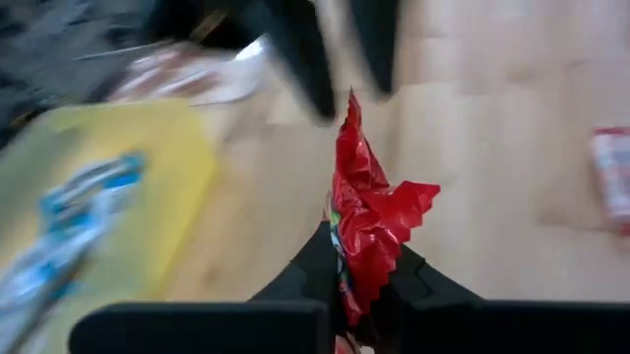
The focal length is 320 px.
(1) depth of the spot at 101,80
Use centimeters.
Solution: 44.5 cm
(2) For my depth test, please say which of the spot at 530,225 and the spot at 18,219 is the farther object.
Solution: The spot at 18,219
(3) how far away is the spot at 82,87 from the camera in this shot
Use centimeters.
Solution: 43.1 cm
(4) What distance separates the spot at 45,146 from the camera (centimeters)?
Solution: 31.6 cm
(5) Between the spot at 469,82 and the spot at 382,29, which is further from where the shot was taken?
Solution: The spot at 469,82
